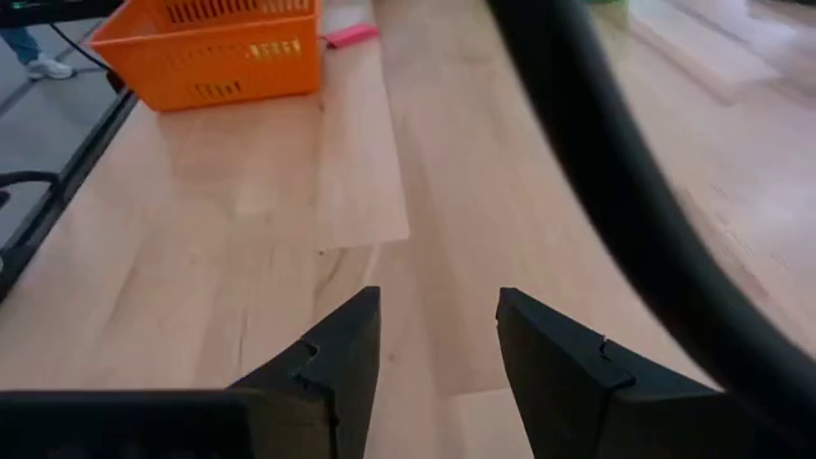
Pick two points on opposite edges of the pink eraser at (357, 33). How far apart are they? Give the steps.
Real size ≈ 4.9 cm
Opposite edges: (327, 43), (376, 27)
Size in pixels = √((376 - 327)² + (43 - 27)²) = 52 px
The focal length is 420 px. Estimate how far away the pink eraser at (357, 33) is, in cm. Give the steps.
Depth = focal length · real size / size in pixels = 420 · 4.9 / 52 = 39.6 cm
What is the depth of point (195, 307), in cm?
18.4
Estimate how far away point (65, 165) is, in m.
0.269
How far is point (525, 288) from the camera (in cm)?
17.7
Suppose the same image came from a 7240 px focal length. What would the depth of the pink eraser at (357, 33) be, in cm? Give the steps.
Depth = focal length · real size / size in pixels = 7240 · 4.9 / 52 = 682.2 cm
